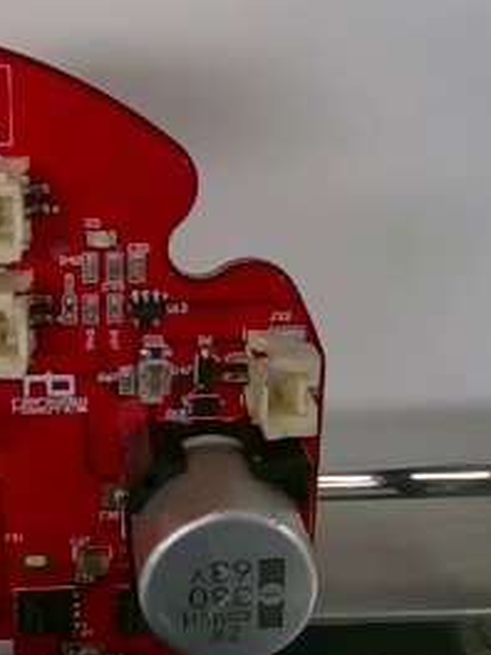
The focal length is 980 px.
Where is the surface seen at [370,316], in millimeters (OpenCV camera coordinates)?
(21, -2, 172)

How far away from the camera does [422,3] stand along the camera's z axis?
148 millimetres

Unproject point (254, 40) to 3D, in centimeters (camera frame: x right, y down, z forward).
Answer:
(0.1, -4.3, 14.6)

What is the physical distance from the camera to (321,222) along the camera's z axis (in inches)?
6.39

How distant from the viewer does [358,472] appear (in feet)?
0.606

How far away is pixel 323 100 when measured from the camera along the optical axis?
0.153m

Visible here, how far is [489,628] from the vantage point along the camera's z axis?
168mm

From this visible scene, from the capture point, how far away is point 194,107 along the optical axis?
0.149m

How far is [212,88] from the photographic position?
14.8 centimetres

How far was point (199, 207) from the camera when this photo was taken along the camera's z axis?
0.157 m

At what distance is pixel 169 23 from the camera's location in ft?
0.468
